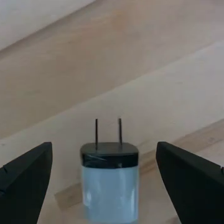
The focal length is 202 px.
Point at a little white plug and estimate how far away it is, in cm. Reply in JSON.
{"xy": [109, 180], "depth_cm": 8.9}
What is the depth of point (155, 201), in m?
0.119
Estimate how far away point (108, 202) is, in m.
0.090
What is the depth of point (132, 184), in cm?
9.0
